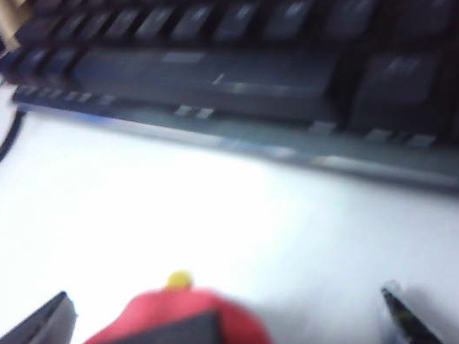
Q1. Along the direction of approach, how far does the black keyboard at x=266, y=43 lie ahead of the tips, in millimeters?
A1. Projected onto the approach axis, the distance from the fingertips to the black keyboard at x=266, y=43 comes to 53 millimeters.

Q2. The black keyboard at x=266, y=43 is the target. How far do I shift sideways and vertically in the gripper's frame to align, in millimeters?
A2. In the gripper's own frame, pointing the fingers straight at the black keyboard at x=266, y=43 calls for a shift of 9 millimeters to the right and 47 millimeters up.

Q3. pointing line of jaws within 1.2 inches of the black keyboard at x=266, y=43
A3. No

